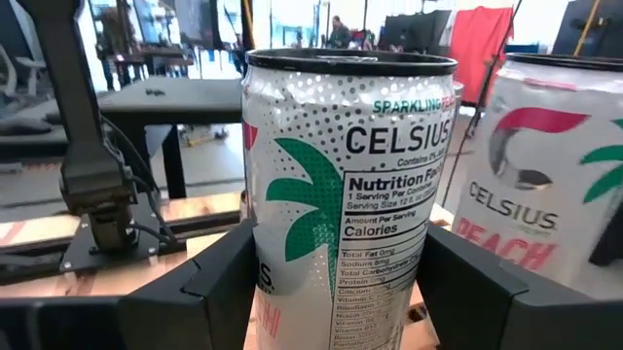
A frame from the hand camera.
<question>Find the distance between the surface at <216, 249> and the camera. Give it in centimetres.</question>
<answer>I'd estimate 8.0 cm.</answer>
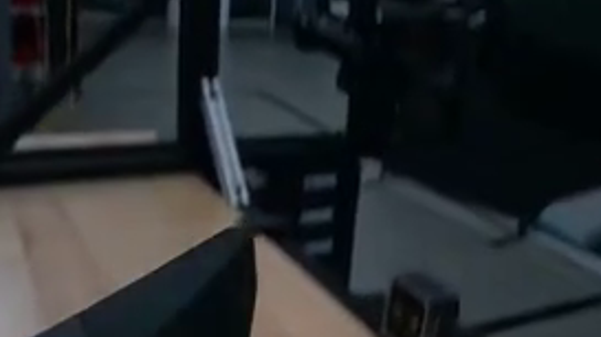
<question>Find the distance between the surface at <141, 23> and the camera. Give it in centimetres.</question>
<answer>I'd estimate 76.5 cm.</answer>
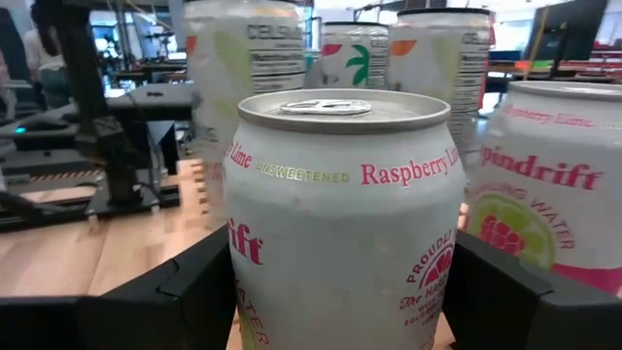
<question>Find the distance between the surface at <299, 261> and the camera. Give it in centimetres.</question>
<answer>I'd estimate 6.6 cm.</answer>
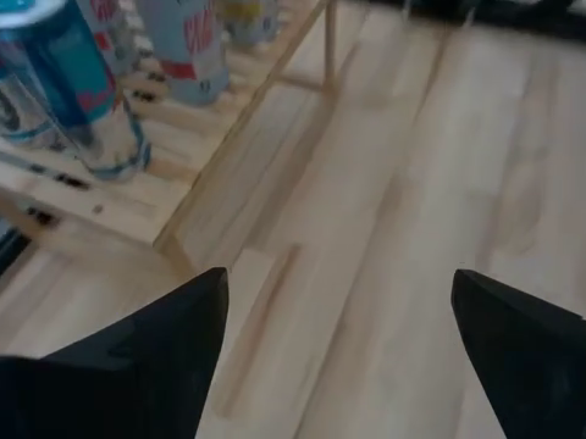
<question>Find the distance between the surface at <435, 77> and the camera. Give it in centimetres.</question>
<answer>I'd estimate 60.3 cm.</answer>
